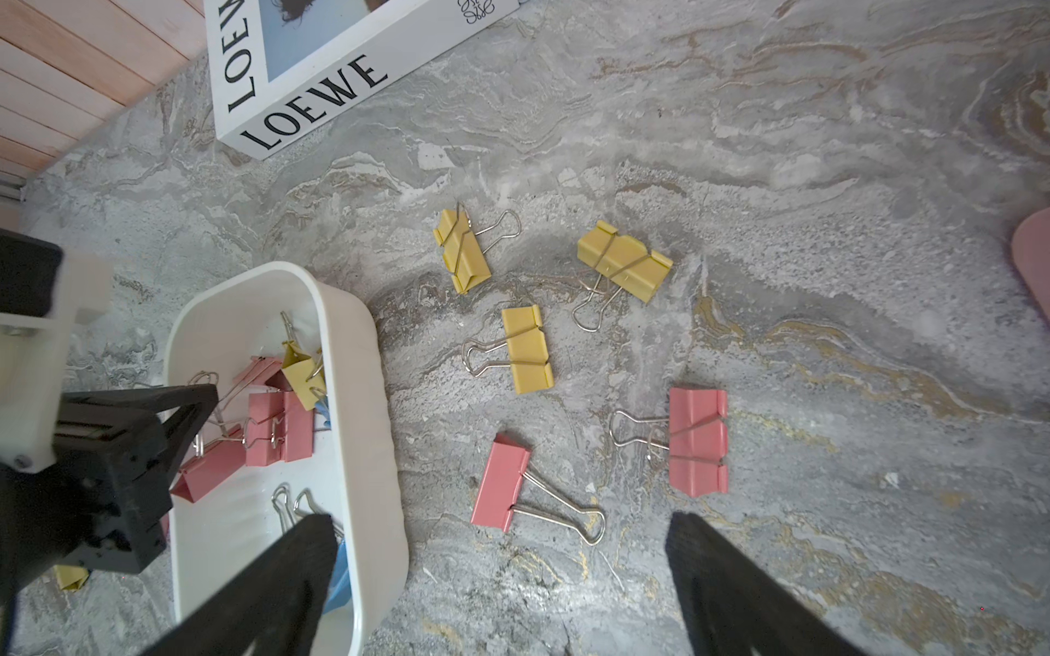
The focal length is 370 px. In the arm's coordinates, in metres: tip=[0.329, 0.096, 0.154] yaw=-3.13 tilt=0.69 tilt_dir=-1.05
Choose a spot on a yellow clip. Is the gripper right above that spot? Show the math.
Yellow clip: at (614, 253)
Where the gripper would land: (591, 440)
Error right in the image: about 0.019 m
Error up in the image: about 0.104 m
Image right, in the arm's axes = (cos(yaw), sin(yaw)) = (cos(-3.13), sin(-3.13)) = (-1.000, -0.012)
Image up, in the arm's axes = (-sin(yaw), cos(yaw)) = (0.012, -1.000)
Move = error right * image right + error up * image up = 0.019 * (-1.000, -0.012) + 0.104 * (0.012, -1.000) = (-0.018, -0.104) m
Target = tip + move = (0.329, 0.096) + (-0.018, -0.104) = (0.311, -0.008) m
Distance to move = sqrt((-0.018)^2 + (-0.104)^2) = 0.106 m
Lined up (within 0.02 m)? 0.106 >= 0.02, so no
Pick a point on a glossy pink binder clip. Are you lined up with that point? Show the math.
Glossy pink binder clip: at (497, 504)
Where the gripper would land: (591, 440)
Error right in the image: about -0.057 m
Error up in the image: about -0.039 m
Image right, in the arm's axes = (cos(yaw), sin(yaw)) = (cos(-3.13), sin(-3.13)) = (-1.000, -0.012)
Image up, in the arm's axes = (-sin(yaw), cos(yaw)) = (0.012, -1.000)
Move = error right * image right + error up * image up = -0.057 * (-1.000, -0.012) + (-0.039) * (0.012, -1.000) = (0.057, 0.040) m
Target = tip + move = (0.329, 0.096) + (0.057, 0.040) = (0.386, 0.136) m
Distance to move = sqrt(0.057^2 + 0.040^2) = 0.070 m
Lined up (within 0.02 m)? 0.070 >= 0.02, so no
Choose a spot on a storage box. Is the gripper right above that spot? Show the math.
Storage box: at (301, 58)
Where the gripper would land: (591, 440)
Error right in the image: about -0.213 m
Error up in the image: about 0.267 m
Image right, in the arm's axes = (cos(yaw), sin(yaw)) = (cos(-3.13), sin(-3.13)) = (-1.000, -0.012)
Image up, in the arm's axes = (-sin(yaw), cos(yaw)) = (0.012, -1.000)
Move = error right * image right + error up * image up = -0.213 * (-1.000, -0.012) + 0.267 * (0.012, -1.000) = (0.216, -0.264) m
Target = tip + move = (0.329, 0.096) + (0.216, -0.264) = (0.545, -0.168) m
Distance to move = sqrt(0.216^2 + (-0.264)^2) = 0.341 m
Lined up (within 0.02 m)? 0.341 >= 0.02, so no
